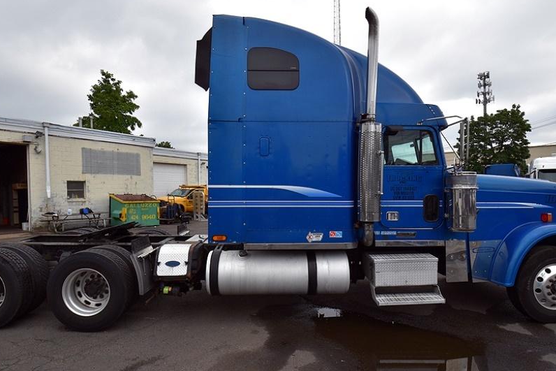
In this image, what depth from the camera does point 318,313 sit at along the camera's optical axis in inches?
189

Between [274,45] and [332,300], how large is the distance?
153 inches

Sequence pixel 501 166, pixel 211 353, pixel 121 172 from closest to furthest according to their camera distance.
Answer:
pixel 211 353, pixel 501 166, pixel 121 172

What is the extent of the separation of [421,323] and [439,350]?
736mm

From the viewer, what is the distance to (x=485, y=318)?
4.64 metres

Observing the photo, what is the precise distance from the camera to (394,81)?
15.0 ft

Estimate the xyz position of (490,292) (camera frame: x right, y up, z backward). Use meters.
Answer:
(3.66, -1.85, -5.79)

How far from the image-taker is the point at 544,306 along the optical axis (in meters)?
4.36

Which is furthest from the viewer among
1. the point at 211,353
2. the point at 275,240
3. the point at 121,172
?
the point at 121,172

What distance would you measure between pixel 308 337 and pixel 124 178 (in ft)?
50.6

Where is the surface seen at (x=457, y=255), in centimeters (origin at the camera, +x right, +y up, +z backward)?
(239, -94, -449)

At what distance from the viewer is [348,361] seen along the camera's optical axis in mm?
3474

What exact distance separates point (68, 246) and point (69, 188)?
11.9 metres

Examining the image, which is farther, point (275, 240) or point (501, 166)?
point (501, 166)

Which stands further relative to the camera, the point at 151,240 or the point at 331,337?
the point at 151,240

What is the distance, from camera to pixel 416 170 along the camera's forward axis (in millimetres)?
4441

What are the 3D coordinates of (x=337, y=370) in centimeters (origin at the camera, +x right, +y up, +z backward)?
(60, -186, -331)

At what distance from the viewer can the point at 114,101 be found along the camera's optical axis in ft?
78.3

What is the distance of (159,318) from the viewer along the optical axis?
4.60m

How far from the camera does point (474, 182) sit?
4247 millimetres

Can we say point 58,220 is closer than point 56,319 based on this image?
No

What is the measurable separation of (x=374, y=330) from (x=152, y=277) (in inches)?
120

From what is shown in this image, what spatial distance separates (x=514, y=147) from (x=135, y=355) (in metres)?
29.7
